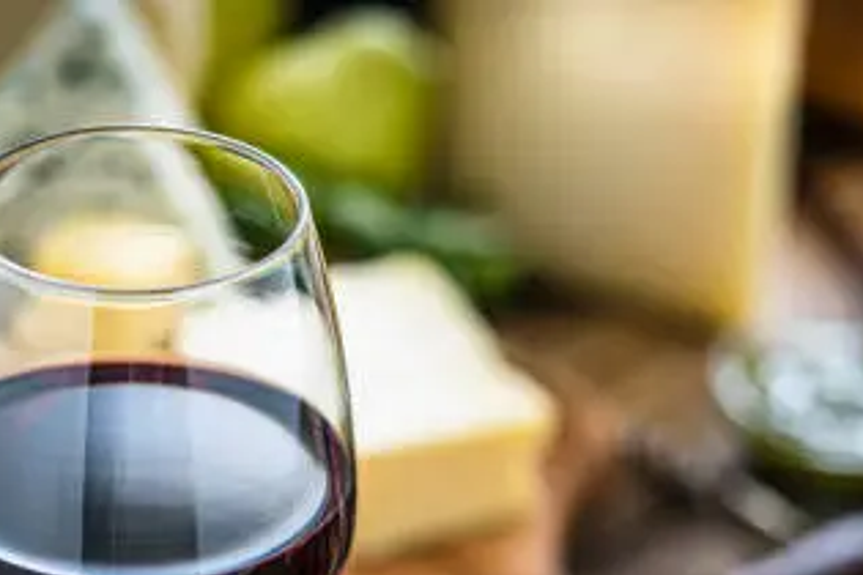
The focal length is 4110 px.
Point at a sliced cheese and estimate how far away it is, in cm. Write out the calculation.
Location: (404, 401)
Opposite edges: (223, 305), (538, 505)
Span in pixels = √((538 − 223)² + (505 − 305)²) = 373 px
True span ≈ 9.1 cm
Distance = focal length × true span / span in pixels = 4110 × 9.1 / 373 = 100.3 cm
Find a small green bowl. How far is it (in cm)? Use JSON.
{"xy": [845, 403], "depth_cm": 106.7}
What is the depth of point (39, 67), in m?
1.041
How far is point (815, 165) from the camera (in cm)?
117.7
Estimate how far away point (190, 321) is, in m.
0.789
